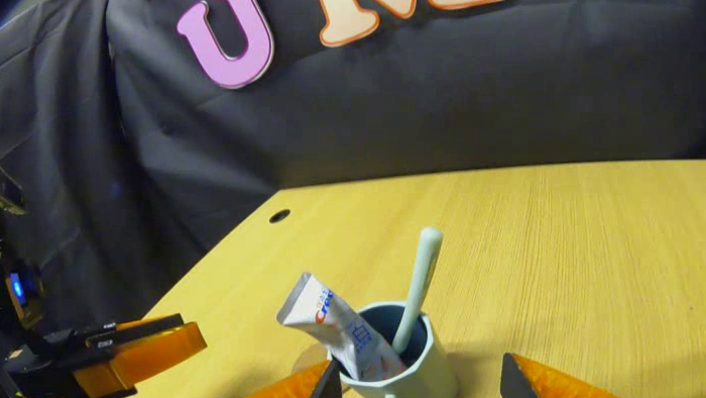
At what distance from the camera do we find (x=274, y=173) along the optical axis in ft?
2.530

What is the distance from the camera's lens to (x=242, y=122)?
2.354 ft

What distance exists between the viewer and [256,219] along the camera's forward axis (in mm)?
731

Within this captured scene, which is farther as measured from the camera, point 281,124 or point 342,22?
point 281,124

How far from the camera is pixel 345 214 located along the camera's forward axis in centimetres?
56.2

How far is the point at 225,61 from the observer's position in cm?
63.7

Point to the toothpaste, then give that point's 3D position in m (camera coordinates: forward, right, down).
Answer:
[335, 323], at (0.144, -0.010, 0.066)

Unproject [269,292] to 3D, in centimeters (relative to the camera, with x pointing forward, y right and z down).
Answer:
(42.4, -11.9, 14.2)

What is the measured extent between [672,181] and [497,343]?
346mm

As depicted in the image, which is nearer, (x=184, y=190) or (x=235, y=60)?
(x=235, y=60)

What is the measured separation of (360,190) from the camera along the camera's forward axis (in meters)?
0.642

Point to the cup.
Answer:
(430, 379)

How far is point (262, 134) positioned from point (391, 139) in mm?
307

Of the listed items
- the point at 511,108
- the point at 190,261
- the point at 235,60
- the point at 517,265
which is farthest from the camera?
the point at 190,261

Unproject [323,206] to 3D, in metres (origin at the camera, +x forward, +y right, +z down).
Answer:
(0.641, -0.059, 0.016)

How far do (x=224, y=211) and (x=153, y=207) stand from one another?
26.7cm

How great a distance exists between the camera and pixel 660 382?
0.102 m

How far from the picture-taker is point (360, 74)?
556mm

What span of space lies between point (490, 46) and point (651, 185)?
329mm
